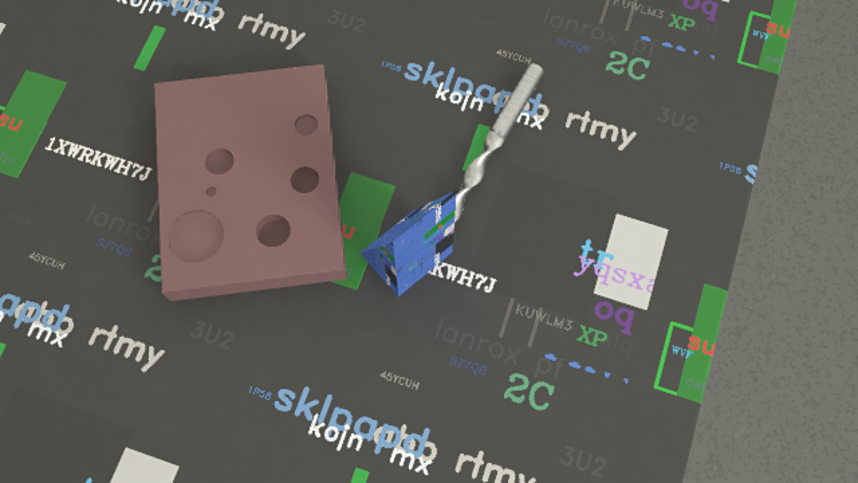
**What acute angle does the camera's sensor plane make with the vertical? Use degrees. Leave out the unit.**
70

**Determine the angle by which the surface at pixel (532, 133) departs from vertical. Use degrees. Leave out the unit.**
90

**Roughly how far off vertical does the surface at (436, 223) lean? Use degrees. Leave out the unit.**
0

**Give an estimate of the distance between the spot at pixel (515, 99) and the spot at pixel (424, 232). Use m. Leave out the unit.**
0.16

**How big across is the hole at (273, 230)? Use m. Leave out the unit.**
0.02

